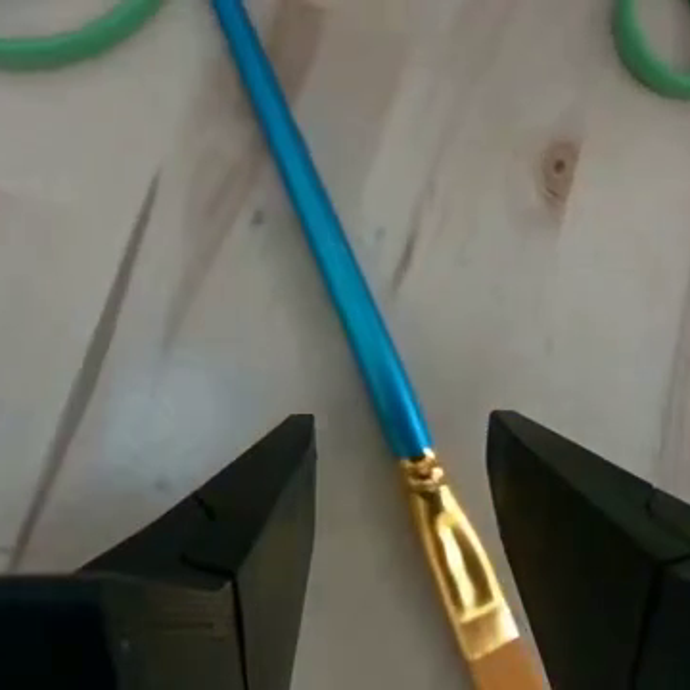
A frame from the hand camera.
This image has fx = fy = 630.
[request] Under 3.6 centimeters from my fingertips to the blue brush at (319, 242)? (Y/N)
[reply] N
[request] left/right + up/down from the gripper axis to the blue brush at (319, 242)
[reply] 1.7 centimeters to the left, then 3.0 centimeters up
